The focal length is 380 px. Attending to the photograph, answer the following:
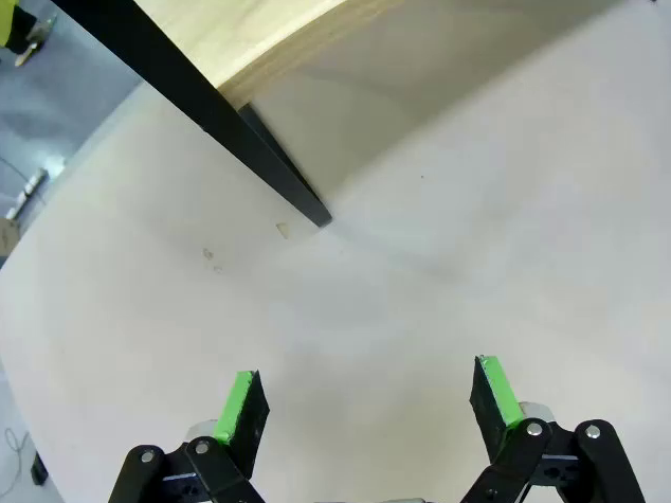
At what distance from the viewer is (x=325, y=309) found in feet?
0.814

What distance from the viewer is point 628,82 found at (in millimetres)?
224

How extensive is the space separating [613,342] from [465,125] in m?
0.182

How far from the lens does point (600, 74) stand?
230 millimetres

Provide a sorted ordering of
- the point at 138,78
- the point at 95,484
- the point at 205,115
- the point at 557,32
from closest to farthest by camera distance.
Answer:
the point at 205,115 < the point at 557,32 < the point at 95,484 < the point at 138,78

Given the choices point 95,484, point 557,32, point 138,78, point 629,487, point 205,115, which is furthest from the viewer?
point 138,78

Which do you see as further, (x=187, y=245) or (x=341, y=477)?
(x=187, y=245)

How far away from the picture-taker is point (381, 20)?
0.273 metres

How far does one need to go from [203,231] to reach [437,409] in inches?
8.07

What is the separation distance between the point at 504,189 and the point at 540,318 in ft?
0.287

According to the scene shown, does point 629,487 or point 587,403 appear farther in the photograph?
point 587,403

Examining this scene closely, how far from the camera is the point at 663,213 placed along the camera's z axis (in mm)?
207

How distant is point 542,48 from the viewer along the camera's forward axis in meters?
0.243

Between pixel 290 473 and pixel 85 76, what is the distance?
218.5 cm

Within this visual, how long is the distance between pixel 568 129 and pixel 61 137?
214.6 centimetres

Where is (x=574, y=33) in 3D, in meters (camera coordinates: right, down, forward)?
(0.197, -0.183, 0.239)

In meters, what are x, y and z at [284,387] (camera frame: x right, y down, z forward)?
(-0.035, 0.091, 0.246)

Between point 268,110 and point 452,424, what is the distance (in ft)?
0.848

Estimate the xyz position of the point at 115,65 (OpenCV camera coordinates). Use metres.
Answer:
(-1.096, -0.932, 1.540)

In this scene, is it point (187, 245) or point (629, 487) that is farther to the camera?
point (187, 245)

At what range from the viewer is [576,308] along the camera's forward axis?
215 mm

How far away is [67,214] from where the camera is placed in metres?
0.310

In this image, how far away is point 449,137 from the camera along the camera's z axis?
0.248 m
